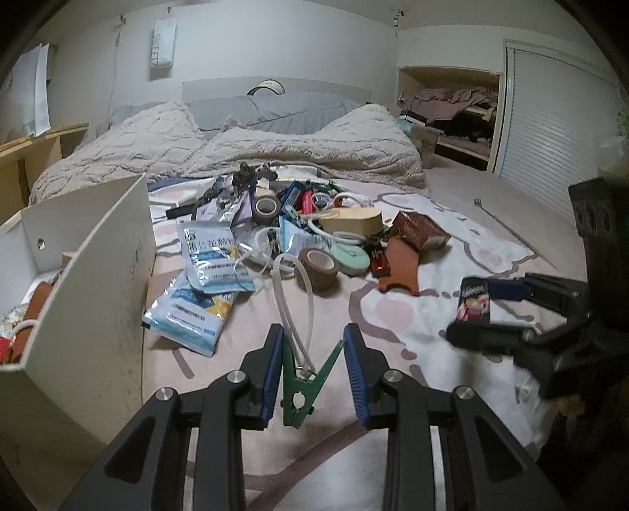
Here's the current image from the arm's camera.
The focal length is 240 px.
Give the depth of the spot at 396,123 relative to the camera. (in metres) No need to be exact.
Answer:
About 0.65m
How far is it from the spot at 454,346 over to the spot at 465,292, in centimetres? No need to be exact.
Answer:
About 5cm
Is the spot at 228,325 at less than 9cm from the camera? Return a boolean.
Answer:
False
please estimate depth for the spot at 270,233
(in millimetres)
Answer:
About 274mm
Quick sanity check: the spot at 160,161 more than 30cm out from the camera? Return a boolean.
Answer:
True
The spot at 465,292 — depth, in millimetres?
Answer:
About 150mm
